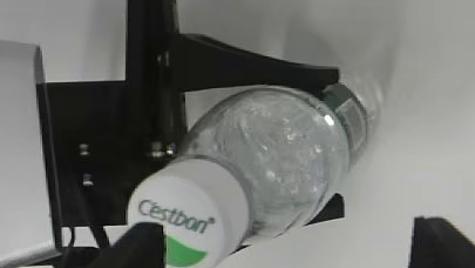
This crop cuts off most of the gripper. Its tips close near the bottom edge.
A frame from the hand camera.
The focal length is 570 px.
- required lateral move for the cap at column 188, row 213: left
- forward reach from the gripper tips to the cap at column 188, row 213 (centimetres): 4.6
